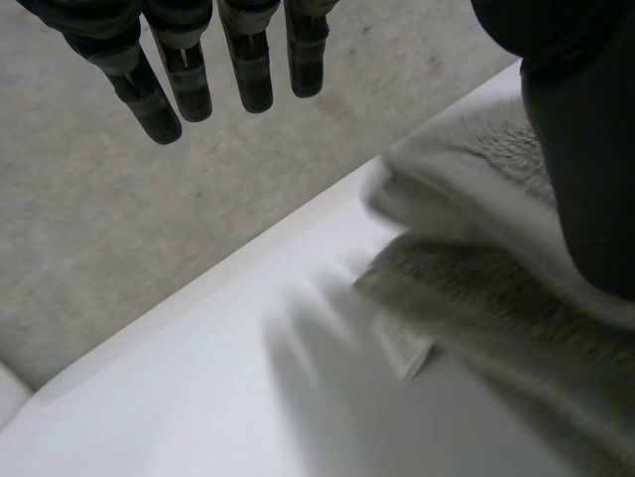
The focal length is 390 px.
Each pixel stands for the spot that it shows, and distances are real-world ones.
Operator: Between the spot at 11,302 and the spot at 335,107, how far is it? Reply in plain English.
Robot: The actual distance between the spot at 335,107 and the spot at 11,302 is close to 54.2 centimetres.
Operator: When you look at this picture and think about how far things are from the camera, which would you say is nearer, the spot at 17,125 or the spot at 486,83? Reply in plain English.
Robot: In the depth comparison of the spot at 17,125 and the spot at 486,83, the closer one is the spot at 17,125.
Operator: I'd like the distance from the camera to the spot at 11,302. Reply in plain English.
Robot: The distance from the camera to the spot at 11,302 is 54.0 centimetres.
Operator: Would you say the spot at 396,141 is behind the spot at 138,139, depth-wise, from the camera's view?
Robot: yes
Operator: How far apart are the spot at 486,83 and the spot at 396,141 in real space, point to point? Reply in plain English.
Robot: Measured point to point, the spot at 486,83 and the spot at 396,141 are 17.2 centimetres apart.
